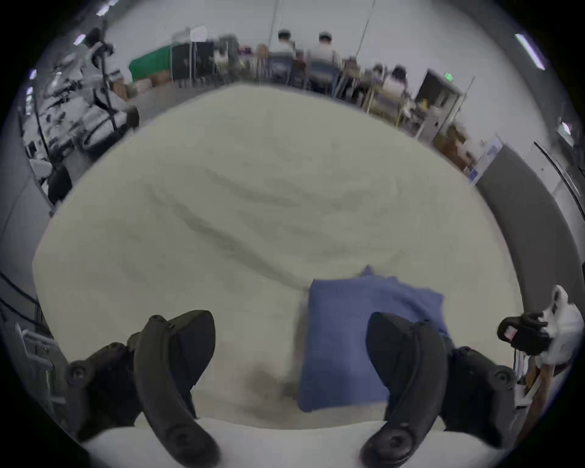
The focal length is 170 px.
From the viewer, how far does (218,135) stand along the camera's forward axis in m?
0.401

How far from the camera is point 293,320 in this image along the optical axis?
0.636 ft

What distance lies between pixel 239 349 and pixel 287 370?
60mm

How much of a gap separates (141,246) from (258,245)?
0.190 meters

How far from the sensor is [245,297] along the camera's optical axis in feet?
0.653

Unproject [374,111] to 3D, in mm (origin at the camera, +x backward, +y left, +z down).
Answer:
(-1960, -1217, -1830)

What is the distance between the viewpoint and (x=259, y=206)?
282mm

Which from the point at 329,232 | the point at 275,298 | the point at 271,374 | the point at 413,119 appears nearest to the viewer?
the point at 271,374

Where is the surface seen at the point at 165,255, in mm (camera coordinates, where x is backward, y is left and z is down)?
(-204, 181, 29)

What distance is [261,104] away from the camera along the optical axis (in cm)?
61.0

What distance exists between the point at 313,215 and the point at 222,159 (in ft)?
0.778

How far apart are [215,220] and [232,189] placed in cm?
7.3

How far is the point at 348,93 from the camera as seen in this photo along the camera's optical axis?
3115 mm

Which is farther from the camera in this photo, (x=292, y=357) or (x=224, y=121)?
(x=224, y=121)

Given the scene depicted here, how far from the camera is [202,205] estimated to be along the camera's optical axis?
0.861 ft

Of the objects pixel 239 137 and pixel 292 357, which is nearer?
pixel 292 357

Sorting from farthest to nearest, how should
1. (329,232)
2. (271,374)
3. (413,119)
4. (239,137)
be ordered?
(413,119) → (239,137) → (329,232) → (271,374)

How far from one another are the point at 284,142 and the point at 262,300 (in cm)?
39.7

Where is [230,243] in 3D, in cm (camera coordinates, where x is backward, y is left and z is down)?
(-23.5, 8.8, 1.3)

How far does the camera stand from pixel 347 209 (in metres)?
0.317

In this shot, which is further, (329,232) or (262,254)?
(329,232)

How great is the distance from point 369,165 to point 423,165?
425 mm

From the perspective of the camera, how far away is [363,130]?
2.076 ft
